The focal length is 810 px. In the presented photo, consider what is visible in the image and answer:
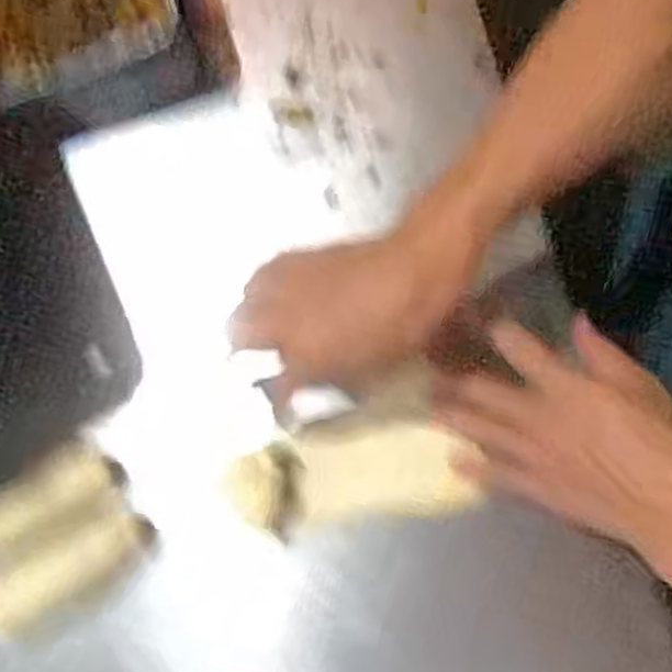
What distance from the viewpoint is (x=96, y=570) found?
20.13 inches

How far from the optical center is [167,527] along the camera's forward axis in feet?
1.725

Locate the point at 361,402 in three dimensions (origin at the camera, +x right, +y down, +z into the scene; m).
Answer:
(0.018, 0.041, 0.517)

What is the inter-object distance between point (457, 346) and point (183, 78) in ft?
0.873

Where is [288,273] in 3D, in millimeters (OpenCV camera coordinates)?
(-26, -36, 461)

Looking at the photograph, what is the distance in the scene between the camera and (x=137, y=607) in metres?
0.513

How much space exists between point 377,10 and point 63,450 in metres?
0.375

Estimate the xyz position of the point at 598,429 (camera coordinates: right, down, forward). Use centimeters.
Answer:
(13.9, 4.9, 42.0)

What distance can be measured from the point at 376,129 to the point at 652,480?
0.982 ft

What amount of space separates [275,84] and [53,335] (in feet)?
0.752

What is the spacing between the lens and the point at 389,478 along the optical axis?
50.6 centimetres

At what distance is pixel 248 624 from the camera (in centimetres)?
51.8

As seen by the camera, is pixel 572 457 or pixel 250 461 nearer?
pixel 572 457

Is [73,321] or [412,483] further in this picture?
[73,321]

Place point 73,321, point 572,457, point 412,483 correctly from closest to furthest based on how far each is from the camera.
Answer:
point 572,457 → point 412,483 → point 73,321

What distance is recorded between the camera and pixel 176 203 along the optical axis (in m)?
0.580

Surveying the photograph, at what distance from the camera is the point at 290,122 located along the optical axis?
573mm

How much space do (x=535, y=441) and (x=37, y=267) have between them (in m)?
0.345

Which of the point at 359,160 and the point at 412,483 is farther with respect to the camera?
the point at 359,160

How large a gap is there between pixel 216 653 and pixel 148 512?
0.317ft

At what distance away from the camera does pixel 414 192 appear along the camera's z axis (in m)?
0.544

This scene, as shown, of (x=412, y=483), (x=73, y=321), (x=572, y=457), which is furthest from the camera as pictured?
(x=73, y=321)

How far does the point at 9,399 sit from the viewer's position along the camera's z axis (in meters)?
0.535
